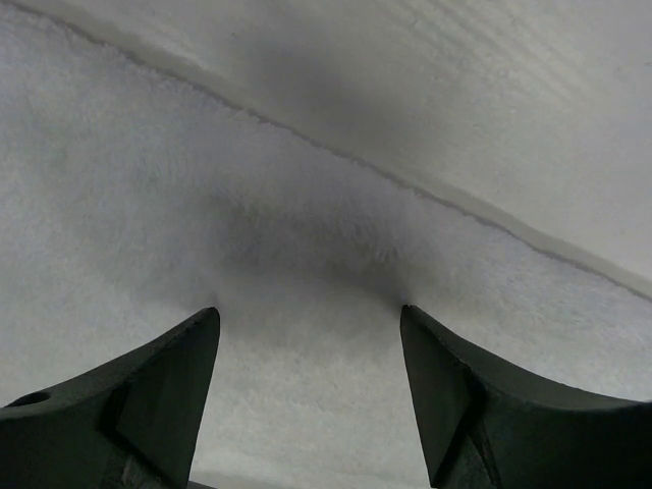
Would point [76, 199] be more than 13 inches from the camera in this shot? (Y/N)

N

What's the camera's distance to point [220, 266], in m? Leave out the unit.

0.147

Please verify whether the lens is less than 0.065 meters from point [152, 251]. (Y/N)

N

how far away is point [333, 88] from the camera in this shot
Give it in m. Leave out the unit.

0.118

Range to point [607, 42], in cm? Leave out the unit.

11.0

